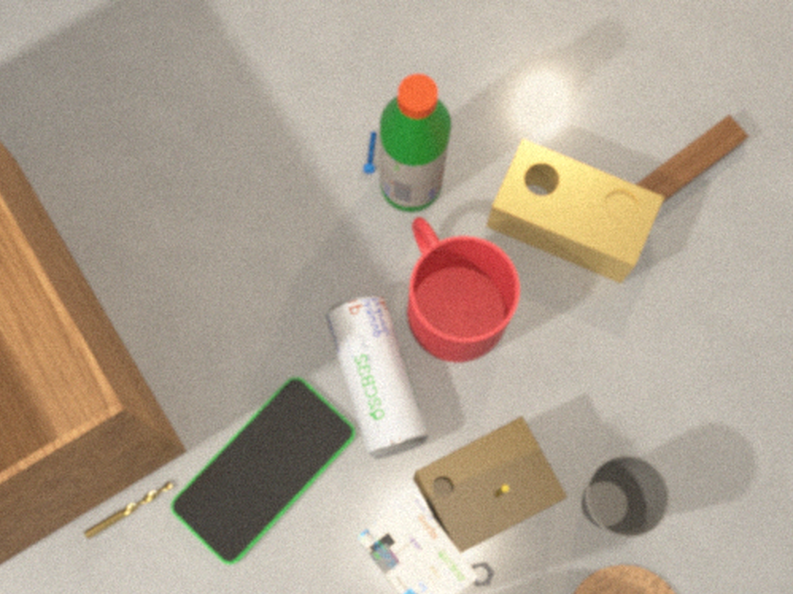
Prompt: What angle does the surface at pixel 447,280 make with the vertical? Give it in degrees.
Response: about 90°

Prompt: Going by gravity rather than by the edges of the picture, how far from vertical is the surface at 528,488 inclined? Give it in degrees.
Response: about 90°

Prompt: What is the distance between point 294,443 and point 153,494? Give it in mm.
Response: about 129 mm

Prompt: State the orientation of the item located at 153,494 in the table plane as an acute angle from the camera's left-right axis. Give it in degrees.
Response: about 32°

